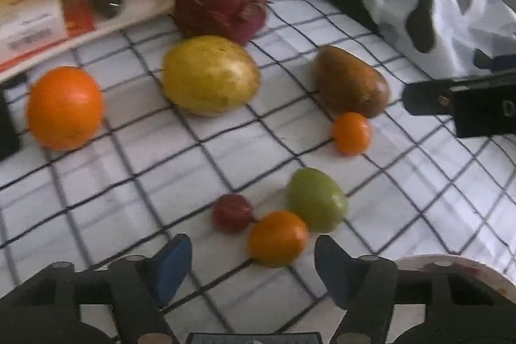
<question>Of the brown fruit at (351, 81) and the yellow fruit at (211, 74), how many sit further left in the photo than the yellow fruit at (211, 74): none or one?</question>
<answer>none</answer>
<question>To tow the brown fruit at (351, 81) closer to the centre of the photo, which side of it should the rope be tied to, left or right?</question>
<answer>left</answer>
